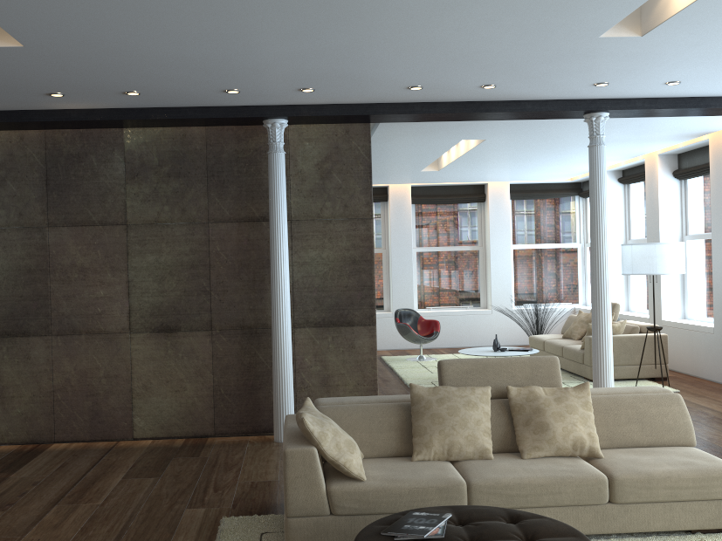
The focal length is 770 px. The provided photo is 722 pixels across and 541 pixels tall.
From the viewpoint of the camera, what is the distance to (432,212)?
47.8 feet

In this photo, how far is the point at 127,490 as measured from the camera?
5.48 metres

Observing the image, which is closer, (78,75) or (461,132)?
(78,75)

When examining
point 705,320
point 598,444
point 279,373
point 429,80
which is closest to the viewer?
point 598,444

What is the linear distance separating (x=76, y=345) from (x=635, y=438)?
15.9 feet

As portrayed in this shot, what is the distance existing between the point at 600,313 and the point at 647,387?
1991mm

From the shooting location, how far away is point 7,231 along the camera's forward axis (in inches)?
275

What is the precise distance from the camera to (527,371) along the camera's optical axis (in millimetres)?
5019

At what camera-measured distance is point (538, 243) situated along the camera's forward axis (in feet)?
48.3

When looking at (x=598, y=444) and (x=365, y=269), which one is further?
(x=365, y=269)

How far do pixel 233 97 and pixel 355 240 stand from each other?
1.77 metres

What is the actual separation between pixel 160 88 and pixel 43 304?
2.43 m

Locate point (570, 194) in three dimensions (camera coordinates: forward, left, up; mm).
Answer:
(14617, -3901, 1425)

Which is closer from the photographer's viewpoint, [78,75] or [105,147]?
[78,75]

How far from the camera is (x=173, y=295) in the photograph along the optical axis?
7126mm

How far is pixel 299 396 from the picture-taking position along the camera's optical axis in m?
7.23

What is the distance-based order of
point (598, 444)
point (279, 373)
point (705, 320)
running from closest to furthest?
point (598, 444), point (279, 373), point (705, 320)

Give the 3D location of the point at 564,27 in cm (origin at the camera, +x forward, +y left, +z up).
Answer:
(482, -125, 149)

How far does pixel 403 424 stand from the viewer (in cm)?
481

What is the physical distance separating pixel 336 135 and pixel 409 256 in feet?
23.2

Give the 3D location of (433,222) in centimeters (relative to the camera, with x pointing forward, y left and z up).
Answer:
(1457, -135, 89)

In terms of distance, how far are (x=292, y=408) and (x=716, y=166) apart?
6092 millimetres

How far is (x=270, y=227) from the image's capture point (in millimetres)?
6957
